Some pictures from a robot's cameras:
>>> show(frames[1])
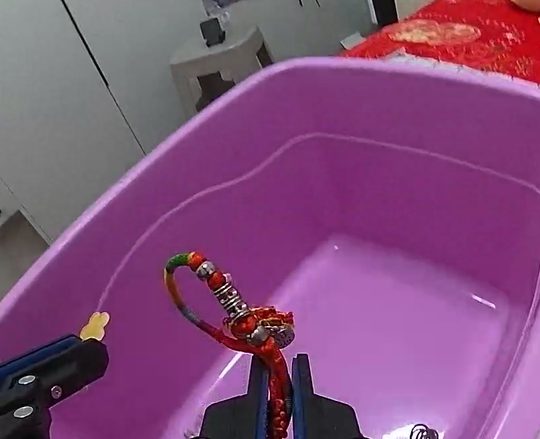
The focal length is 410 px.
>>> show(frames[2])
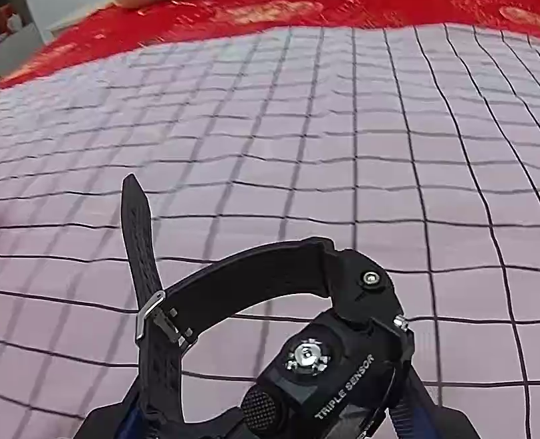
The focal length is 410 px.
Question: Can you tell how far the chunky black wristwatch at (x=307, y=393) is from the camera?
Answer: Roughly 7.5 centimeters.

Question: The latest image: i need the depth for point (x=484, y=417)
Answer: Depth: 16.0 centimeters.

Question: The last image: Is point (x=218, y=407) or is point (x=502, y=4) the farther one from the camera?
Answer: Point (x=502, y=4) is further away.

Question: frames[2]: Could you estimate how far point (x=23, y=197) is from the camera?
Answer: Close to 36.4 centimeters.

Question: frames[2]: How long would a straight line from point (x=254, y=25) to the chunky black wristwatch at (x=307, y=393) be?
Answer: Looks like 70.1 centimeters.

